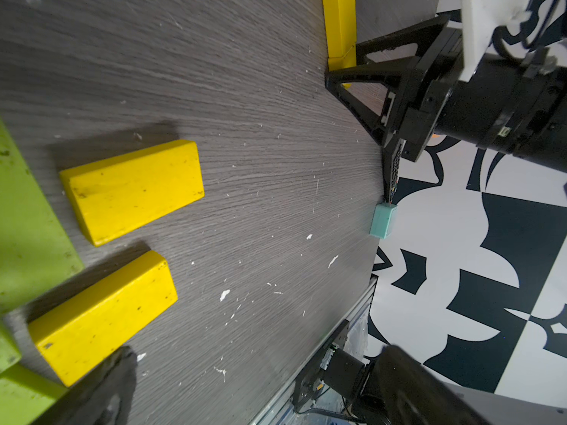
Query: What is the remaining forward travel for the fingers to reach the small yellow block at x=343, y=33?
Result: 7.9 in forward.
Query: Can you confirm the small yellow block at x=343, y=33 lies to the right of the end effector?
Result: yes
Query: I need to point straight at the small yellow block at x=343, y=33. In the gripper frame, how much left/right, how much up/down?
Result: 3.1 in right / 4.8 in up.
